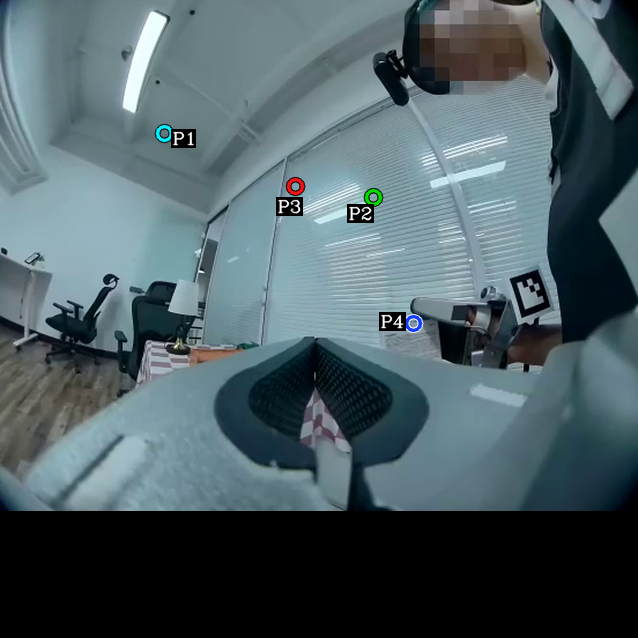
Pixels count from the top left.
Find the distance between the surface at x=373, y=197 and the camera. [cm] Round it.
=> The depth is 87 cm.
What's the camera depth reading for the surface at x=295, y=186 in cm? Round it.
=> Looks like 129 cm.
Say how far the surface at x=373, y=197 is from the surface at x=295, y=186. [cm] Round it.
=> The distance is about 67 cm.
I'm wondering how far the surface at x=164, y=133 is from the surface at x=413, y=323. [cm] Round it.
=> Around 378 cm, point to point.
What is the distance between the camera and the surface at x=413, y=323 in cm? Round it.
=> It's 21 cm away.
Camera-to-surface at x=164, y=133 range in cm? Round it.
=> Around 190 cm.
